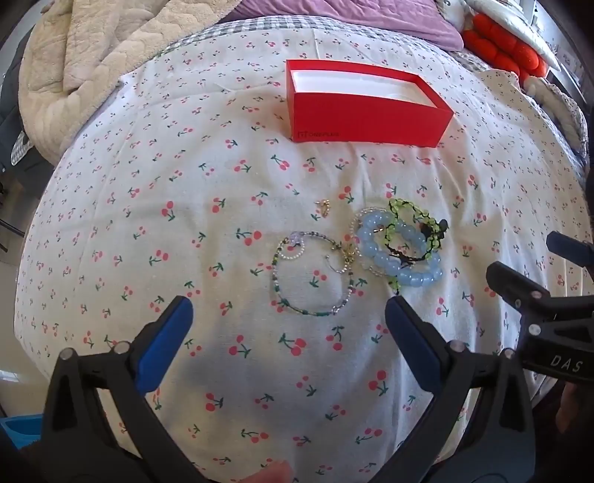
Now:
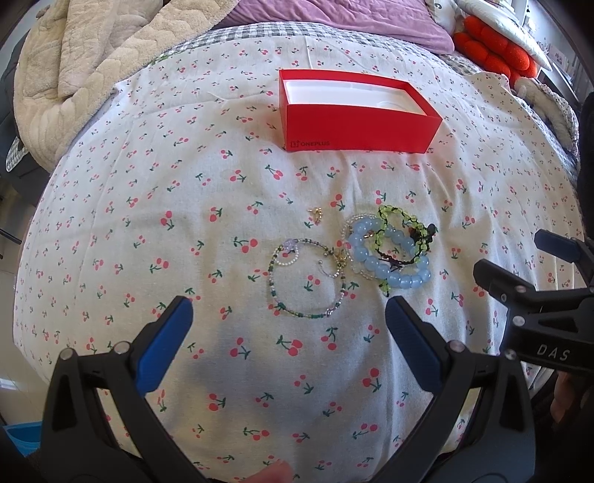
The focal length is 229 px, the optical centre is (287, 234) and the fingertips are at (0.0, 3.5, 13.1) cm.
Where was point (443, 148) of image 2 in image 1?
[453, 143]
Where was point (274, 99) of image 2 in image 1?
[281, 90]
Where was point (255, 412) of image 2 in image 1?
[255, 414]
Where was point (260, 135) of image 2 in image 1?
[266, 125]
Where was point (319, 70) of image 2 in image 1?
[327, 61]
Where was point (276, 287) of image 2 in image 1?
[280, 282]
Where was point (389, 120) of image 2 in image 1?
[399, 112]
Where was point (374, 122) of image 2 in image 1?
[384, 114]
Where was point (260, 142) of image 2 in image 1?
[267, 132]
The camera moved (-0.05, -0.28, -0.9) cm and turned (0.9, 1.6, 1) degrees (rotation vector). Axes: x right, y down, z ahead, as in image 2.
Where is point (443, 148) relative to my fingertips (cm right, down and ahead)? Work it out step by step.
Match in image 1: (453, 143)
Lens distortion: too large to triangulate
Estimated depth: about 23.2 cm
Right of the camera: about 20.2 cm
Down from the camera: about -11.1 cm
Offset = (right, down, depth) - fingertips = (20.2, -11.1, 23.2) - (0.0, 3.5, 13.1) = (20.2, -14.6, 10.1) cm
Would the fingertips close on that exact spot? no
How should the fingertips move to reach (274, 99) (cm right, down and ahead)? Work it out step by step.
Match in image 1: (281, 90)
Lens distortion: too large to triangulate
Estimated depth: about 26.5 cm
Right of the camera: about -1.8 cm
Down from the camera: about -17.8 cm
Offset = (right, down, depth) - fingertips = (-1.8, -17.8, 26.5) - (0.0, 3.5, 13.1) = (-1.8, -21.3, 13.4) cm
Would the fingertips close on that exact spot? no
